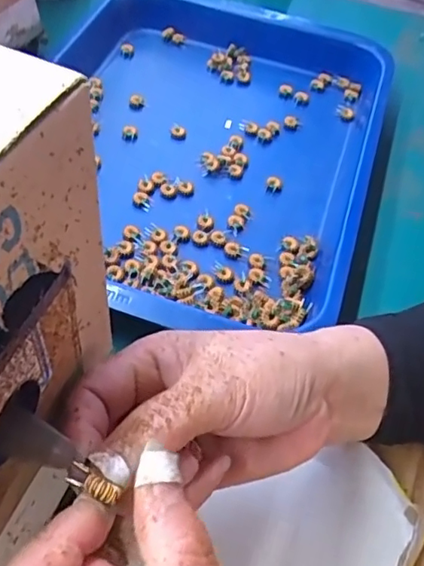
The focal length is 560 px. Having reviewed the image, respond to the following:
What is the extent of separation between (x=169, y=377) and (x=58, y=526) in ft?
0.272

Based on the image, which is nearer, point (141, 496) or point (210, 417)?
point (141, 496)

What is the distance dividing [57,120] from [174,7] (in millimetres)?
491

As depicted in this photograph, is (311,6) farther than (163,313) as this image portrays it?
Yes

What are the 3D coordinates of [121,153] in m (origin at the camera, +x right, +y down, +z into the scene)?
(-0.078, -0.110, 0.480)

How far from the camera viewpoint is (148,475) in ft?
0.558

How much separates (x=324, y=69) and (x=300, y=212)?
0.202m

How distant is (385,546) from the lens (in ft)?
0.986

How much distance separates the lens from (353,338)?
278 millimetres

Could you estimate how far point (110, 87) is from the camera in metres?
0.532

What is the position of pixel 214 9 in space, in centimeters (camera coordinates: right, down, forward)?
(0.2, -27.9, 58.3)

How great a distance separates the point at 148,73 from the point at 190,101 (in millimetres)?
63

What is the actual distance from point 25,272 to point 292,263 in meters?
0.277

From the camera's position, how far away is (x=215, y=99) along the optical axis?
21.67 inches

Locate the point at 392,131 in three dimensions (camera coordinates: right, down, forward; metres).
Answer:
(0.173, -0.145, 0.548)

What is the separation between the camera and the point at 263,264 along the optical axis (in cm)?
42.1

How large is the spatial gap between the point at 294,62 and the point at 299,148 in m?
0.128

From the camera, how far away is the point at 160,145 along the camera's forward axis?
1.631 feet

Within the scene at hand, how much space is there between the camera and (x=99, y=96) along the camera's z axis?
520 millimetres

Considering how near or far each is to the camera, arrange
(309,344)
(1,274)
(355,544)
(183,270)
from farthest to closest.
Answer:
1. (183,270)
2. (355,544)
3. (309,344)
4. (1,274)

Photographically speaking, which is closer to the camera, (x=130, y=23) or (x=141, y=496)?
(x=141, y=496)

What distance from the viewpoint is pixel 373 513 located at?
1.015ft

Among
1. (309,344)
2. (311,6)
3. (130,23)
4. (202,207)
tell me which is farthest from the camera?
(311,6)
